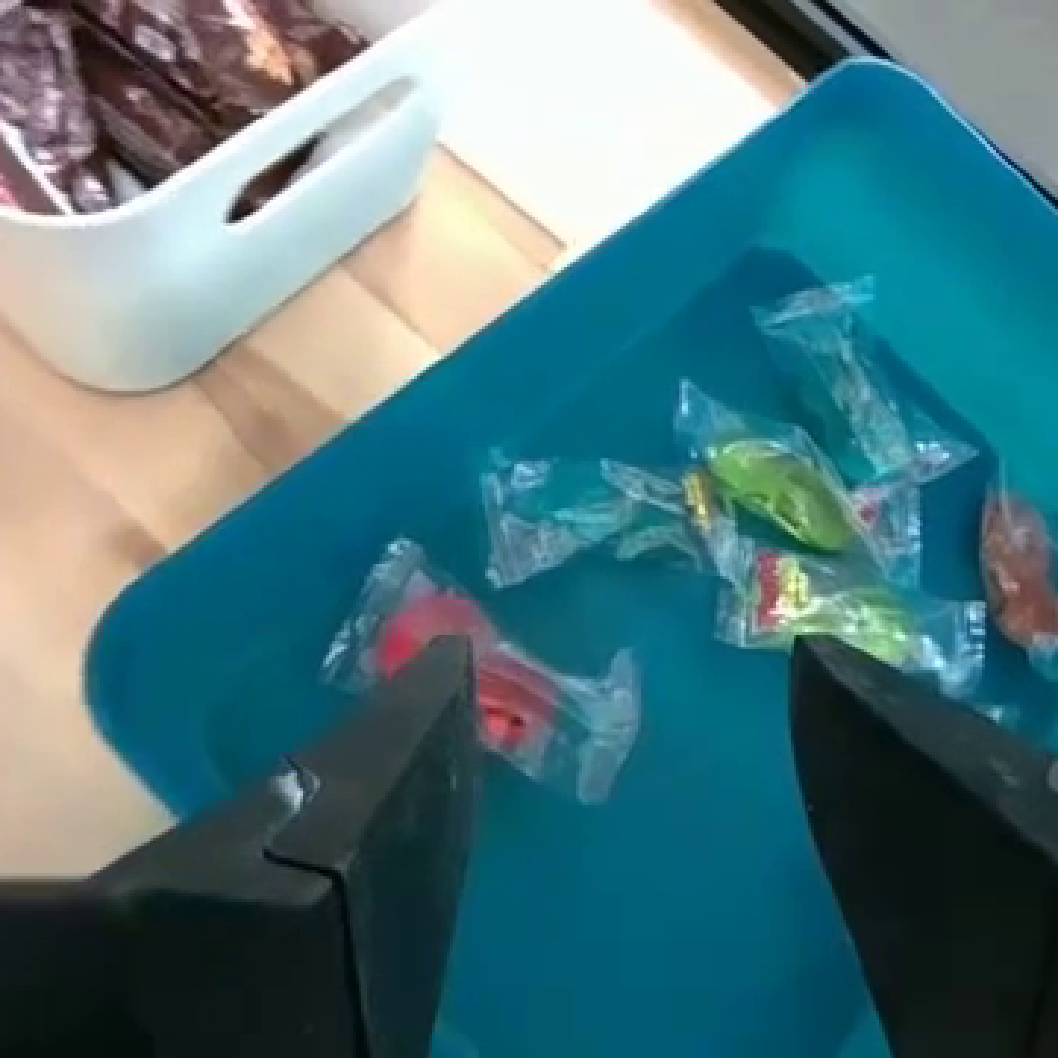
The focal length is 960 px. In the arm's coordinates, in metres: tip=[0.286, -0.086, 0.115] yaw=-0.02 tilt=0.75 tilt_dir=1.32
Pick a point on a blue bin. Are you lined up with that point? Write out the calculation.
Blue bin: at (648, 938)
Spot straight below the gripper: (500, 791)
Offset right in the picture ≈ 0.037 m
Offset up in the picture ≈ -0.032 m
Picture right, in the arm's axes = (cos(yaw), sin(yaw)) = (cos(-0.02), sin(-0.02)) = (1.000, -0.020)
Picture up, in the arm's axes = (-sin(yaw), cos(yaw)) = (0.020, 1.000)
Move = offset right × picture right + offset up × picture up = 0.037 × (1.000, -0.020) + (-0.032) × (0.020, 1.000) = (0.036, -0.033) m
New position = tip + move = (0.286, -0.086) + (0.036, -0.033) = (0.322, -0.119) m
Length of the move = √(0.036² + (-0.033)²) = 0.049 m
Lined up (within 0.02 m)? 0.049 ≥ 0.02, so no
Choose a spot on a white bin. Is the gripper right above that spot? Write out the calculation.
White bin: at (133, 283)
Spot straight below the gripper: (500, 791)
Offset right in the picture ≈ -0.085 m
Offset up in the picture ≈ 0.091 m
Picture right, in the arm's axes = (cos(yaw), sin(yaw)) = (cos(-0.02), sin(-0.02)) = (1.000, -0.020)
Picture up, in the arm's axes = (-sin(yaw), cos(yaw)) = (0.020, 1.000)
Move = offset right × picture right + offset up × picture up = -0.085 × (1.000, -0.020) + 0.091 × (0.020, 1.000) = (-0.083, 0.093) m
New position = tip + move = (0.286, -0.086) + (-0.083, 0.093) = (0.203, 0.007) m
Length of the move = √((-0.083)² + 0.093²) = 0.125 m
Lined up (within 0.02 m)? 0.125 ≥ 0.02, so no
